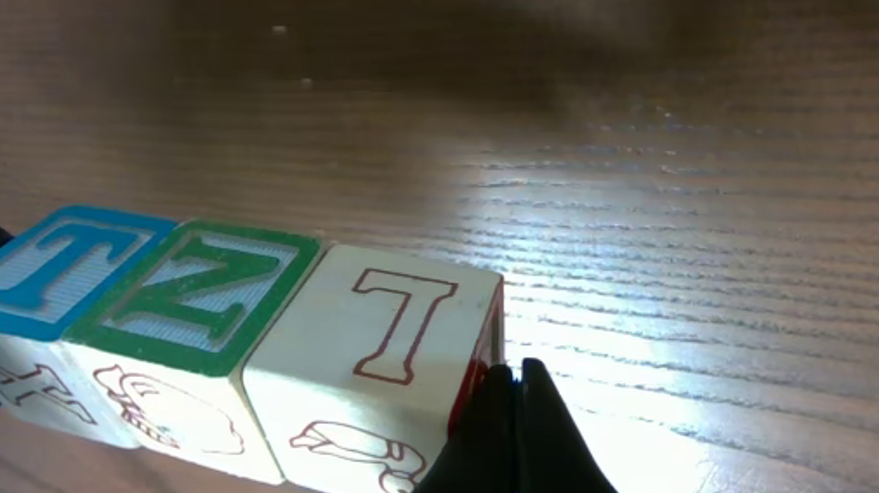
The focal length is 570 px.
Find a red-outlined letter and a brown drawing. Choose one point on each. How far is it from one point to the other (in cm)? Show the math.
Red-outlined letter: pixel (386, 365), depth ≈ 7.7 cm
Brown drawing: pixel (178, 420), depth ≈ 8.8 cm
Difference across the image ≈ 3.7 cm
Depth difference = 8.8 − 7.7 = 1.1 cm
Total distance = √(difference across the image² + depth difference²) = √(3.7² + 1.1²) = 3.9 cm
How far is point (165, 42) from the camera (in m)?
0.183
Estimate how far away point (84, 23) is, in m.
0.190
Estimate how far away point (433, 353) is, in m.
0.079
